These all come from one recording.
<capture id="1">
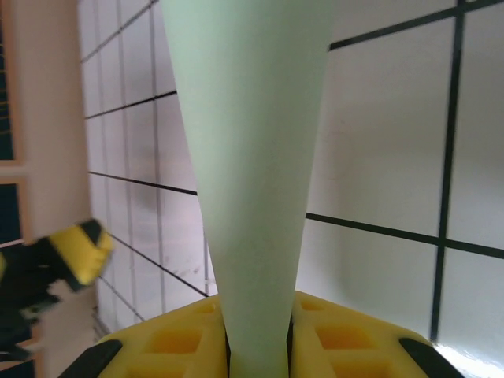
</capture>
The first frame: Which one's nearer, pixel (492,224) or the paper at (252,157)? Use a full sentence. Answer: In the depth comparison of pixel (492,224) and the paper at (252,157), the closer one is the paper at (252,157).
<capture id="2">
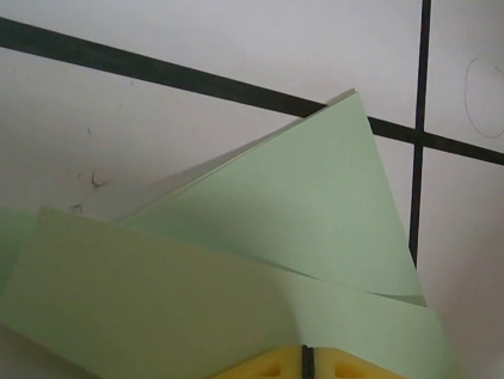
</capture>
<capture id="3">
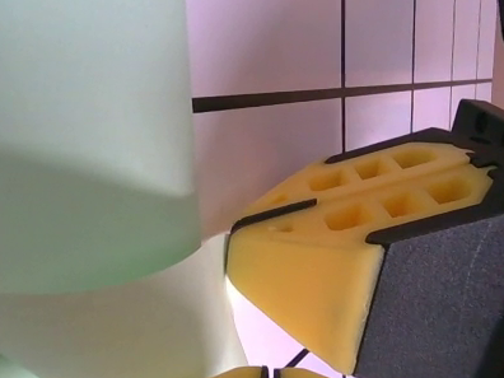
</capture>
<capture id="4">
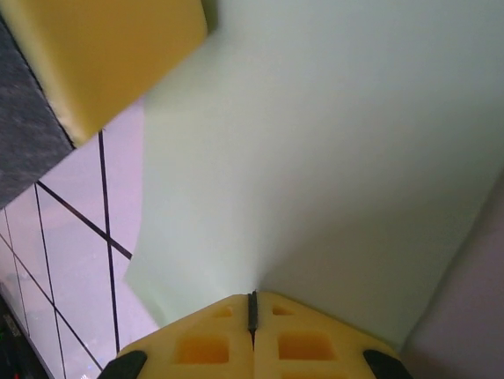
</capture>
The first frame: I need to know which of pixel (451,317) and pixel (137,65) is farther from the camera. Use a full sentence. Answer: Between pixel (137,65) and pixel (451,317), the one that lies farther from the camera is pixel (137,65).
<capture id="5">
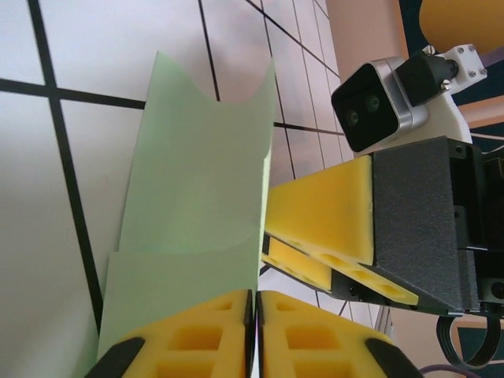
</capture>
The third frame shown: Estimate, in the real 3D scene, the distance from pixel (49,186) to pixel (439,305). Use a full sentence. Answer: As the crow flies, pixel (49,186) to pixel (439,305) is 85 mm.
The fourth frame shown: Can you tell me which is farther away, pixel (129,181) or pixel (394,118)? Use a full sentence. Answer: As for pixel (129,181) and pixel (394,118), the farther away is pixel (129,181).
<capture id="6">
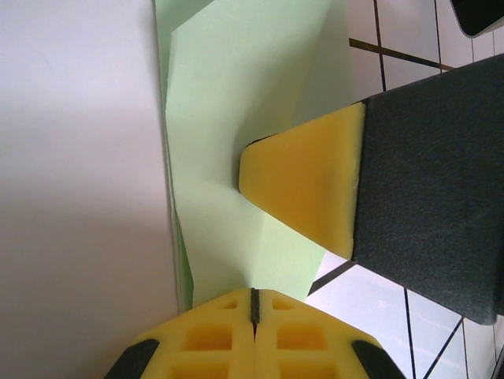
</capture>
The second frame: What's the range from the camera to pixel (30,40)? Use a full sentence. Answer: The photo places pixel (30,40) at a depth of 69 mm.
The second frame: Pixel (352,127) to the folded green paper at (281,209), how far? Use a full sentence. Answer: The distance separating pixel (352,127) and the folded green paper at (281,209) is roughly 27 mm.
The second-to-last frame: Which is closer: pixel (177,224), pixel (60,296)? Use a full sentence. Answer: Between pixel (177,224) and pixel (60,296), the lens is nearest to pixel (60,296).
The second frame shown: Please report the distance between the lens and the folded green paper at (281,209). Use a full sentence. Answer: The folded green paper at (281,209) has a depth from the camera of 94 mm.
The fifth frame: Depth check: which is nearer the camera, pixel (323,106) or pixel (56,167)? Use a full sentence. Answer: Looking at pixel (323,106) and pixel (56,167), the camera sits closer to pixel (56,167).
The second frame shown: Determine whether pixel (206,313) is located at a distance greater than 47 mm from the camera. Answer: Yes.
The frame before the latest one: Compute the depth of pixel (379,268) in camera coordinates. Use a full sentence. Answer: In camera coordinates, pixel (379,268) has a depth of 92 mm.
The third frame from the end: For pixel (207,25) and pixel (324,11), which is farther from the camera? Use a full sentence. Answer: As for pixel (207,25) and pixel (324,11), the farther away is pixel (207,25).
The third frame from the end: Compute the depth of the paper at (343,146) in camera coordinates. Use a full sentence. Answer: The distance between the camera and the paper at (343,146) comes out to 69 mm.
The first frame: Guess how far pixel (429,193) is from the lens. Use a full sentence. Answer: From where the picture was taken, pixel (429,193) is about 144 mm away.
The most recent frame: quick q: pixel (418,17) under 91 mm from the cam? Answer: No.
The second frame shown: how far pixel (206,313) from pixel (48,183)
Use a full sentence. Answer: The distance from pixel (206,313) to pixel (48,183) is 33 mm.
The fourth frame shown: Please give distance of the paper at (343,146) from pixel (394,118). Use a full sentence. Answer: The distance from the paper at (343,146) to pixel (394,118) is 11 mm.
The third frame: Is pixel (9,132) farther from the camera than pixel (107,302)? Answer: No.
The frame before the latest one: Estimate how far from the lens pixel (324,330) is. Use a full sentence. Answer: The camera sees pixel (324,330) at a depth of 70 mm.
